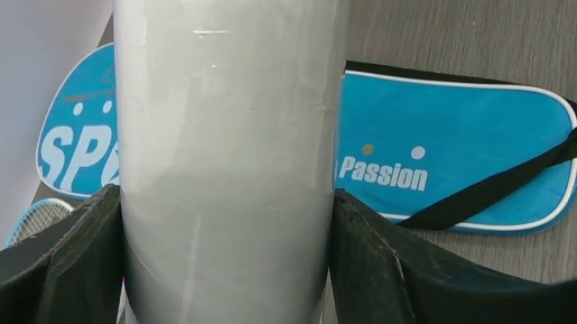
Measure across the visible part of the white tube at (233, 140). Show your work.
Actual size ≈ 5.4 cm
Opposite edges: (120, 140), (335, 140)
Size in the image = 335 − 120 = 215 px
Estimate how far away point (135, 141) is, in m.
0.108
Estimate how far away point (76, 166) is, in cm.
61.4
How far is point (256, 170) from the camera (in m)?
0.101
